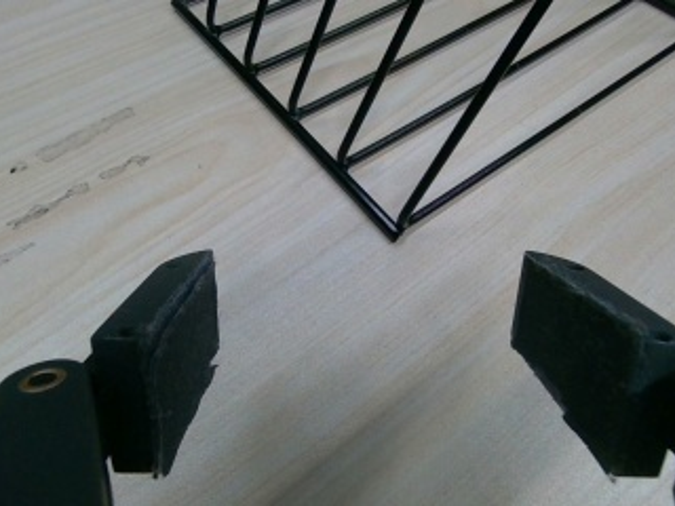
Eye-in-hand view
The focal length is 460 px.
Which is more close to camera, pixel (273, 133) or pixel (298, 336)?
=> Looking at pixel (273, 133) and pixel (298, 336), what sits nearer the lens is pixel (298, 336).
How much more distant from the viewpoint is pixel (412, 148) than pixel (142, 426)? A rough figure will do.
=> Measured from the camera, pixel (412, 148) sits behind pixel (142, 426) by 113 mm.
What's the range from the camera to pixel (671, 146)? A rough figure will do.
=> From the lens, pixel (671, 146) is about 181 mm away.
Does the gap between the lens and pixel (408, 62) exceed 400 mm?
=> no
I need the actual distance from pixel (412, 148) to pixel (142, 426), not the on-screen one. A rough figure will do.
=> Measured point to point, pixel (412, 148) and pixel (142, 426) are 143 mm apart.
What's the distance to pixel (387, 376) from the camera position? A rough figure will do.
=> From where the picture was taken, pixel (387, 376) is about 135 mm away.
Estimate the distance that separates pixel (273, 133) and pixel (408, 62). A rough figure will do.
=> The vector from pixel (273, 133) to pixel (408, 62) has a length of 71 mm.
